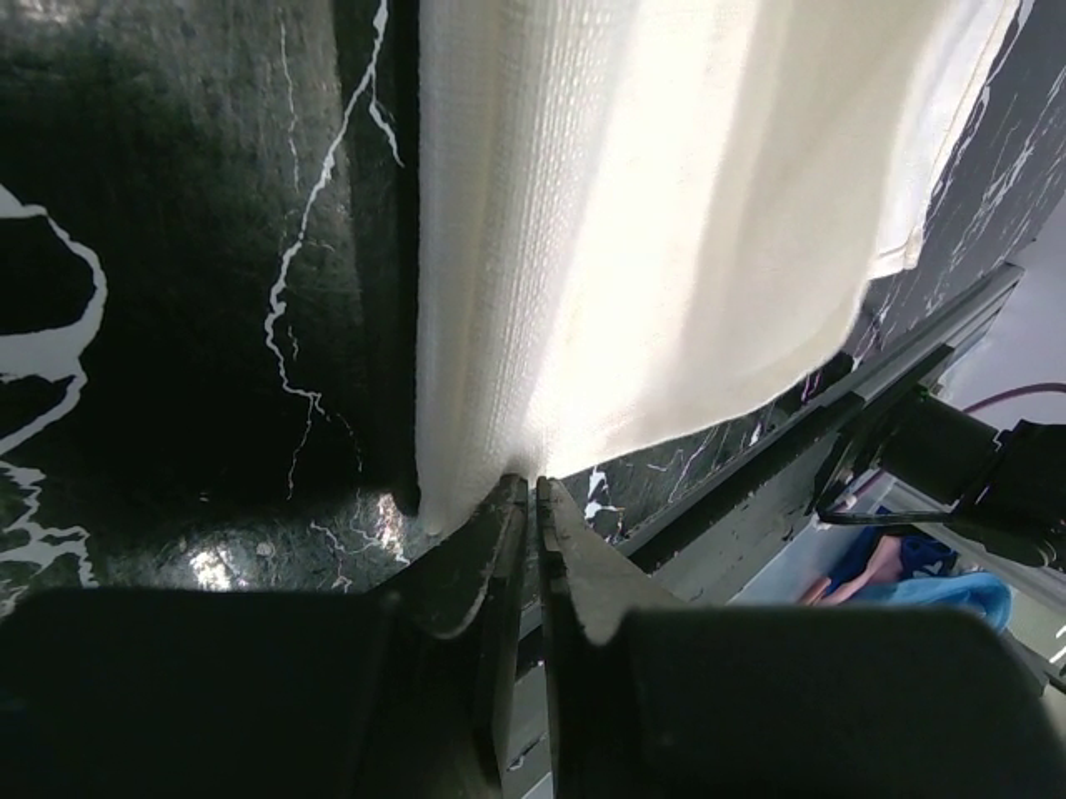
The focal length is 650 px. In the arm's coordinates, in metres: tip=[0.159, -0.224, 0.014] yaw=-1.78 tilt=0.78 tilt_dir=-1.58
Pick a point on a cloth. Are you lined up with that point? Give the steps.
Cloth: at (672, 187)
Going straight down, the gripper lands at: (519, 483)
Offset right in the image ≈ 0.053 m
Offset up in the image ≈ 0.054 m
Image right, in the arm's axes = (cos(yaw), sin(yaw)) = (cos(-1.78), sin(-1.78)) = (-0.208, -0.978)
Image up, in the arm's axes = (-sin(yaw), cos(yaw)) = (0.978, -0.208)
Move = offset right × image right + offset up × image up = 0.053 × (-0.208, -0.978) + 0.054 × (0.978, -0.208) = (0.042, -0.063) m
Target = tip + move = (0.159, -0.224) + (0.042, -0.063) = (0.201, -0.287) m
Length of the move = √(0.042² + (-0.063)²) = 0.076 m
Lined up (within 0.02 m)? 0.076 ≥ 0.02, so no
